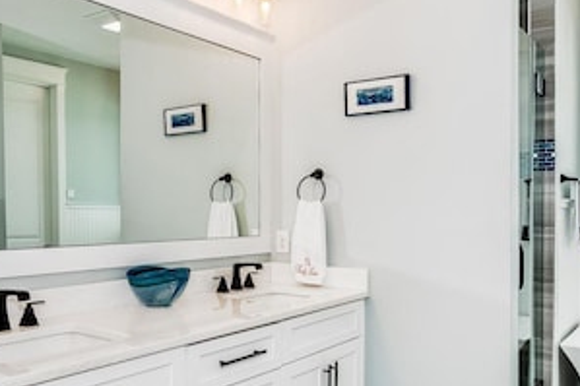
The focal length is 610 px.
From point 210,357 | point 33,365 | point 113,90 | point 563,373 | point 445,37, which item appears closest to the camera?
point 33,365

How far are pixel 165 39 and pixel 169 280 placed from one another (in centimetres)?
100

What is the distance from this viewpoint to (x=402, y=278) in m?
2.73

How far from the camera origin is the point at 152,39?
2.41m

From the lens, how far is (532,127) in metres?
3.15

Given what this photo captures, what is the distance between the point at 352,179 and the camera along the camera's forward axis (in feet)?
9.35

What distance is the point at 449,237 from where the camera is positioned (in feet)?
8.61

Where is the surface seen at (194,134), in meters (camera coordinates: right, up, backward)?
(-0.43, 0.25, -2.64)

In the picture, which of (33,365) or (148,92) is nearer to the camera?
(33,365)

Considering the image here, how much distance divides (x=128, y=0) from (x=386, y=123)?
1219 millimetres

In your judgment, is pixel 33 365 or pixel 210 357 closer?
pixel 33 365

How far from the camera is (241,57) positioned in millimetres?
2888

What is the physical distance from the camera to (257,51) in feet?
9.70

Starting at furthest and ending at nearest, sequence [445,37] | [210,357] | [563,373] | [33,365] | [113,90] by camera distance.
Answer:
[563,373], [445,37], [113,90], [210,357], [33,365]

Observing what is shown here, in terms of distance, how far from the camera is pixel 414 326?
2.70 metres

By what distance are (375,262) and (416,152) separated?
524mm

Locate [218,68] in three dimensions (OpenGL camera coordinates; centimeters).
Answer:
(-34, 56, -276)

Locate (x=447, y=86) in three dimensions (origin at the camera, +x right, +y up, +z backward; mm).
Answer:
(636, 439, -2631)

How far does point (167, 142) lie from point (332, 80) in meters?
0.87

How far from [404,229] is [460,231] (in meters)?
0.24

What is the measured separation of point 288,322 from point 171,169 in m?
0.81

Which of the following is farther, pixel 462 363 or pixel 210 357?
pixel 462 363

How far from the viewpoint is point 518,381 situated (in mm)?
2663
